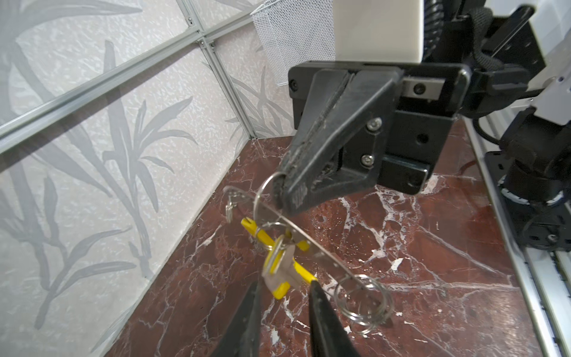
more distant: the surface at (434,317) or the surface at (123,119): surface at (123,119)
nearer to lens (the surface at (144,230) / the surface at (130,321)): surface at (130,321)
depth of the surface at (480,48) (inches): 7
